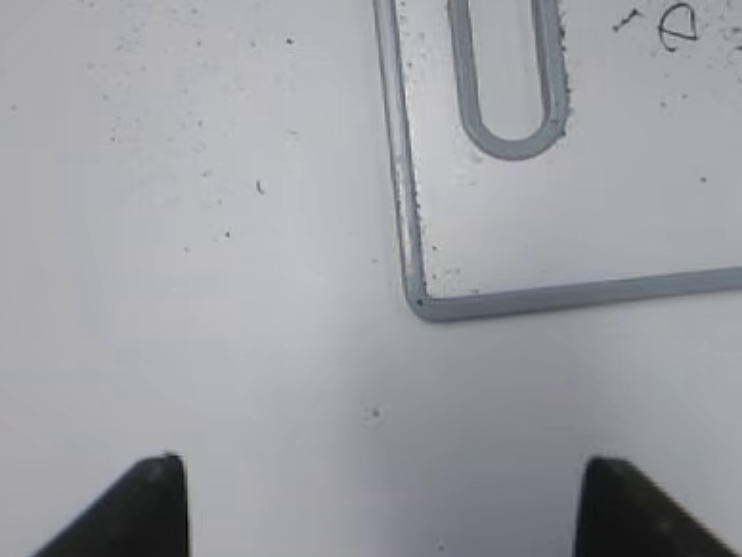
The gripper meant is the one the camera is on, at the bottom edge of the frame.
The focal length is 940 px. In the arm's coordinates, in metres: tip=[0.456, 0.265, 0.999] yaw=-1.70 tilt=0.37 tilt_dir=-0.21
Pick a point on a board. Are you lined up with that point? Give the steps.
Board: pixel (668, 157)
Going straight down, the gripper lands at: (353, 369)
Gap right in the image ≈ 0.117 m
Gap up in the image ≈ 0.081 m
Image right, in the arm's axes = (cos(yaw), sin(yaw)) = (cos(-1.70), sin(-1.70)) = (-0.129, -0.992)
Image up, in the arm's axes = (-sin(yaw), cos(yaw)) = (0.992, -0.129)
Move = gap right × image right + gap up × image up = 0.117 × (-0.129, -0.992) + 0.081 × (0.992, -0.129) = (0.065, -0.127) m
New position = tip + move = (0.456, 0.265) + (0.065, -0.127) = (0.521, 0.138) m
Length of the move = √(0.065² + (-0.127)²) = 0.143 m
Lined up (within 0.02 m)? 0.143 ≥ 0.02, so no
